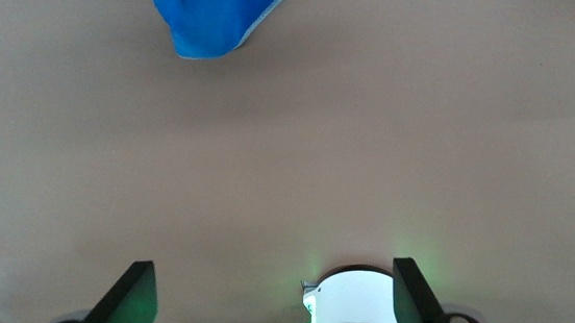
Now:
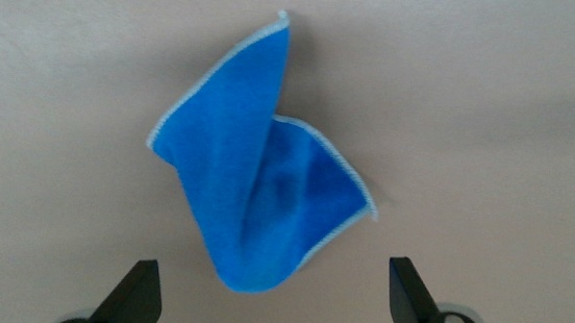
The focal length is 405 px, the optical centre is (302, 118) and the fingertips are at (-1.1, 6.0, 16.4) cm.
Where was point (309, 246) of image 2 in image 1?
[249, 24]
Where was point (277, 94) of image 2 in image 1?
out of view
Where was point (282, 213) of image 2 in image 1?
out of view
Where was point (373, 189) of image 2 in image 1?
out of view
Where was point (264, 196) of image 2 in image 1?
out of view
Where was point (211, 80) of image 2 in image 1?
out of view
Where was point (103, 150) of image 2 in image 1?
out of view
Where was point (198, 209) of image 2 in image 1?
out of view
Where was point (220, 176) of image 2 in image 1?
out of view
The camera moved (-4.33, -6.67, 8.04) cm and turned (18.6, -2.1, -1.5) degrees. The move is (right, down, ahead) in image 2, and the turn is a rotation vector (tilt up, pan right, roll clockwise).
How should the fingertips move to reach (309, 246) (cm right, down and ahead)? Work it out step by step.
Match in image 1: (249, 24)
Lens distortion: small
Without the rotation = (249, 24) rotated by (-18.6, 2.1, 1.5) degrees = (266, 156)
Disparity in y = 156 − 246 = -90 px
Pixels from centre = 156 − 118 = 38 px
Depth = (focal length × move down − pixels from centre × move ahead) ÷ disparity = (405 × (-6.67) − 38 × 8.04) ÷ (-90) = (-2701.35 − 305.52) ÷ (-90) = -3006.87 ÷ (-90) = 33.4 cm
Right of the camera = (x − centre x) × depth ÷ focal length = (309 − 302) × 33.4 ÷ 405 = 0.6 cm
Down from the camera = (y − centre y) × depth ÷ focal length = (246 − 118) × 33.4 ÷ 405 = 10.6 cm
From the fingertips = (right, down, depth) − fingertips = (0.6, 10.6, 33.4) − (-1.1, 6.0, 16.4) = (1.7, 4.6, 17.0) cm
Is that point where the fingertips would close? no
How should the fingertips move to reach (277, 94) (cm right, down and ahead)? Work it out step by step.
Match in image 1: out of view, so can't triangulate
Depth by eye ≈ 27.7 cm
Right of the camera = (x − centre x) × depth ÷ focal length = (277 − 302) × 27.7 ÷ 405 = -1.7 cm
Down from the camera = (y − centre y) × depth ÷ focal length = (94 − 118) × 27.7 ÷ 405 = -1.6 cm
From the fingertips = (right, down, depth) − fingertips = (-1.7, -1.6, 27.7) − (-1.1, 6.0, 16.4) = (-0.6, -7.6, 11.3) cm
Is that point where the fingertips would close? no
